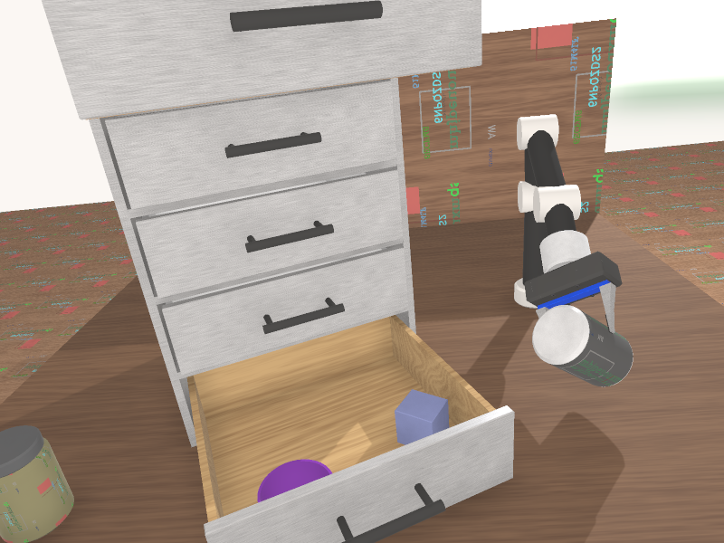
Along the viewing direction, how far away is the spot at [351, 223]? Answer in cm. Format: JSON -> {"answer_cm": 62.4}
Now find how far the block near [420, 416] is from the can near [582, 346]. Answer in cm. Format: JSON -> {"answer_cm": 20.0}
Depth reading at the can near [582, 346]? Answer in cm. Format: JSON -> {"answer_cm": 56.3}
